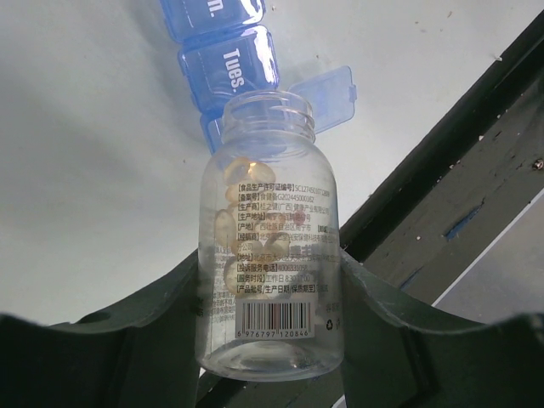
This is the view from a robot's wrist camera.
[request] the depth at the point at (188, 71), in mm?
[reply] about 141 millimeters
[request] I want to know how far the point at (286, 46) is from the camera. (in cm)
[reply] about 16.8 centimeters
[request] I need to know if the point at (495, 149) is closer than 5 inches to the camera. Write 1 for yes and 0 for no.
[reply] 0
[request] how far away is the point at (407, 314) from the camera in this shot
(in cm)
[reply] about 7.7 centimeters
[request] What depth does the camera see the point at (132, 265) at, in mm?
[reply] about 185 millimeters
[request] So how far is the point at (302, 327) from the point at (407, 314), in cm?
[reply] about 3.3 centimeters
